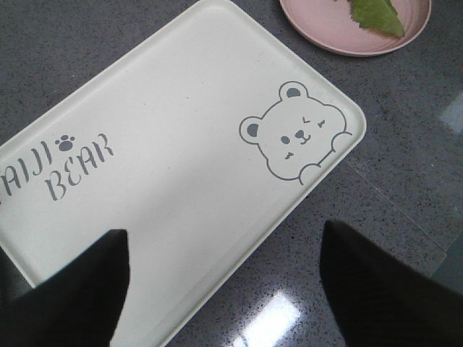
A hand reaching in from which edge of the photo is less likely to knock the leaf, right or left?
left

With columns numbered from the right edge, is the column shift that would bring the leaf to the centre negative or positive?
positive

